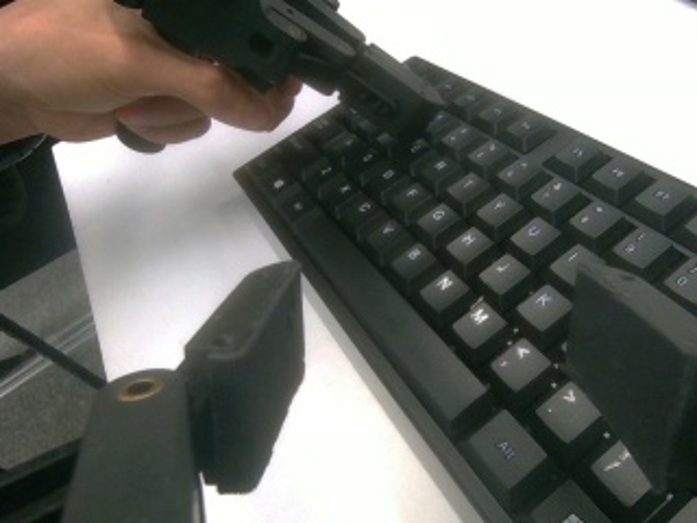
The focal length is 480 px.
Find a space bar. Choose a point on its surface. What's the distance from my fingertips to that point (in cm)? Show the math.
Where the fingertips would meet: pixel (430, 289), depth: about 11.2 cm
Space bar: pixel (449, 391), depth: about 14.3 cm
Ahead = object depth - fingertip depth = 14.3 - 11.2 = 3.1 cm
Right of the fingertips: about 0.8 cm
Down from the fingertips: about 3.3 cm
Total distance = sqrt(ahead^2 + right^2 + down^2) = sqrt(3.1^2 + 0.8^2 + 3.3^2) = 4.6 cm
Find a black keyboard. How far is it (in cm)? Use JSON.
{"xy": [441, 232], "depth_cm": 18.2}
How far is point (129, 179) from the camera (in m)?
0.312
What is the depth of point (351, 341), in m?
0.187
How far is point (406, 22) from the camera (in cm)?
35.5
